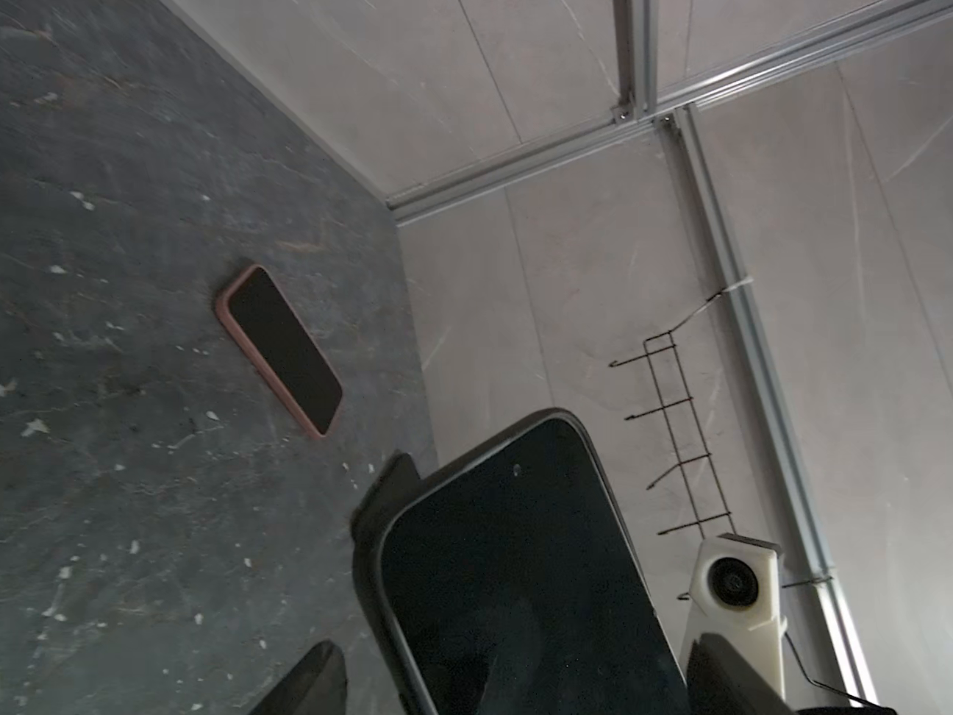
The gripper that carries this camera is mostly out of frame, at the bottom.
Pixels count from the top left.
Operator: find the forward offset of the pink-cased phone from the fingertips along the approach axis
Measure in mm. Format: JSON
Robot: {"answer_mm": 349}
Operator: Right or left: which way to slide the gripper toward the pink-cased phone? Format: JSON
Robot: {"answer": "left"}
